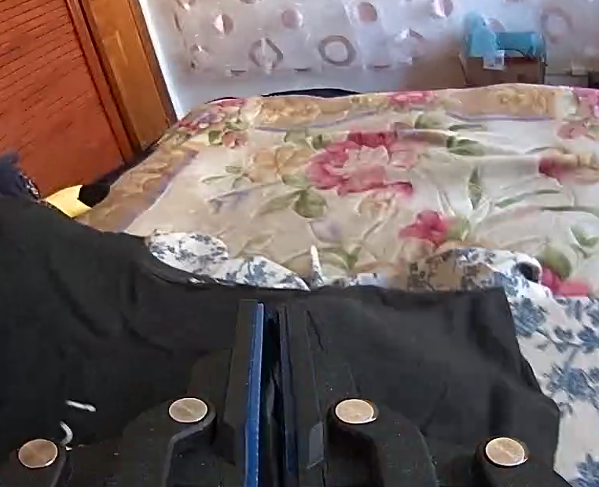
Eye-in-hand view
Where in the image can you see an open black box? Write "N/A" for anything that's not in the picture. N/A
Could you work out the distance between the surface at column 593, row 105 and the surface at column 578, row 102 (cm)? I'd say 4.2 cm.
Estimate the true distance between the surface at column 431, row 12 and the surface at column 83, row 314. Measure in cm. Around 178.8 cm.
